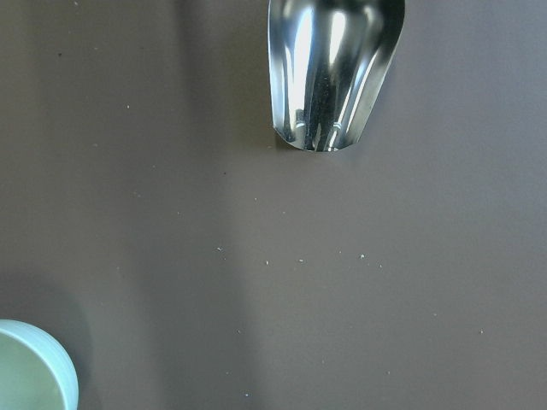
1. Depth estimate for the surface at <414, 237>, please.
Approximately 334 mm.
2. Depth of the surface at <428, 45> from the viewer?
Approximately 319 mm.
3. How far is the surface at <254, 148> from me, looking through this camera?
Approximately 331 mm.
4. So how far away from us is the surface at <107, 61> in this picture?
Approximately 327 mm.
